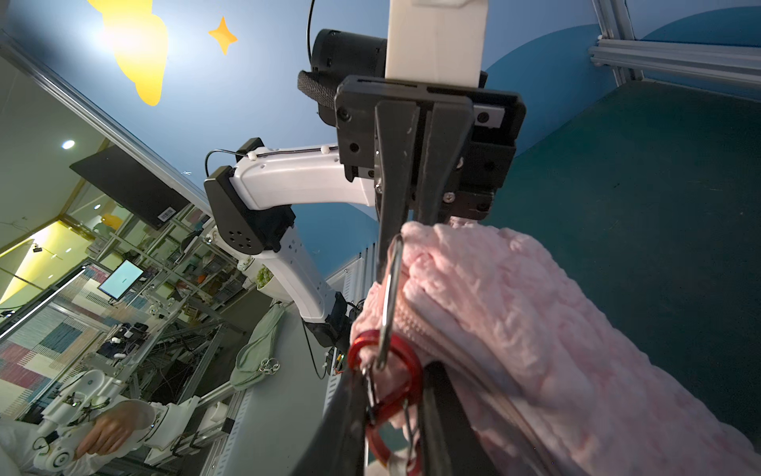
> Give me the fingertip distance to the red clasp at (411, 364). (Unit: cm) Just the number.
2.4
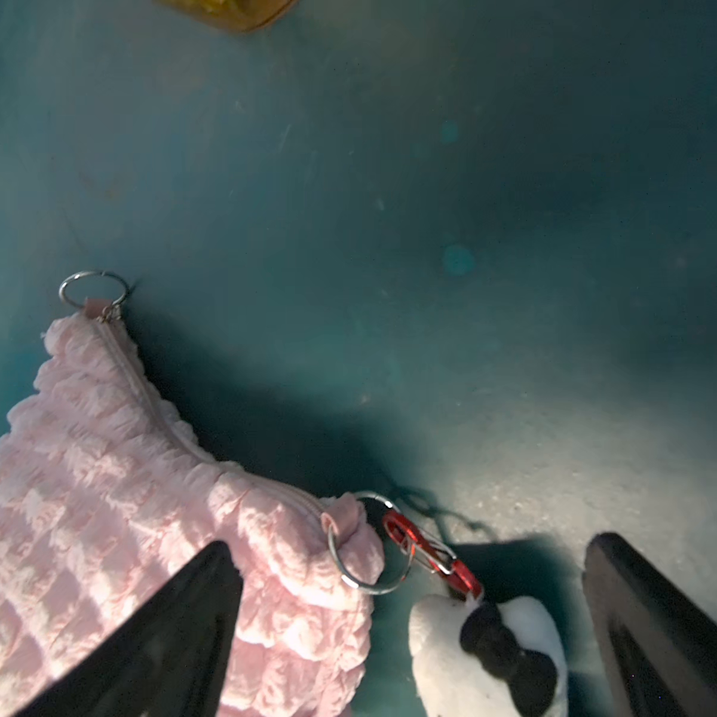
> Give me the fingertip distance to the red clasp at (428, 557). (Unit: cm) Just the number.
8.7
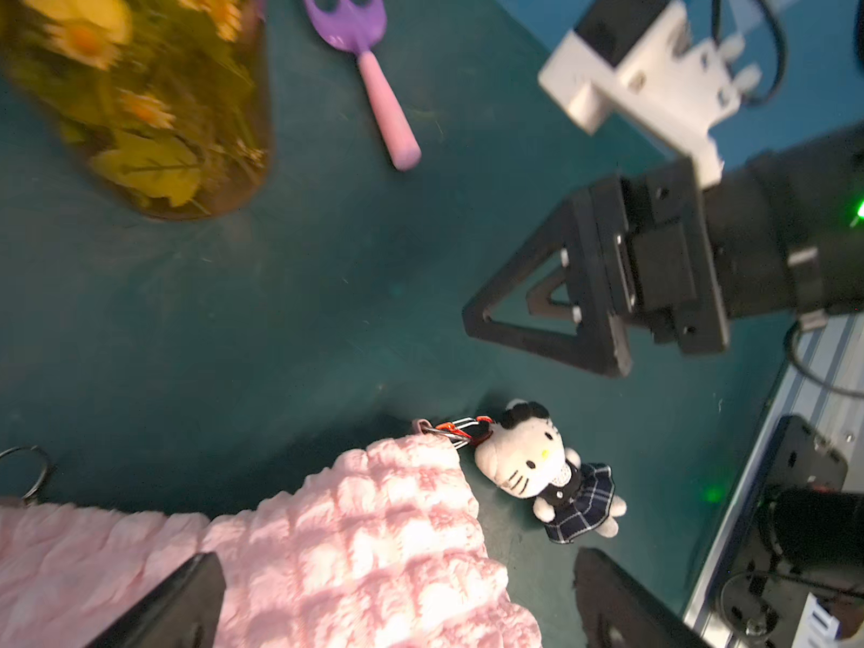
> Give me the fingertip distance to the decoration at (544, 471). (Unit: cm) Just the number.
18.1
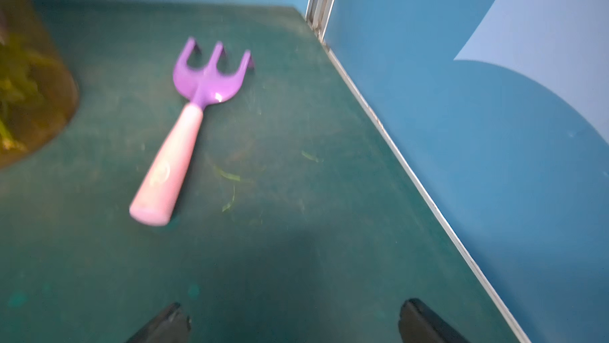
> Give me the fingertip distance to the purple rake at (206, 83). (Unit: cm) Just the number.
23.1
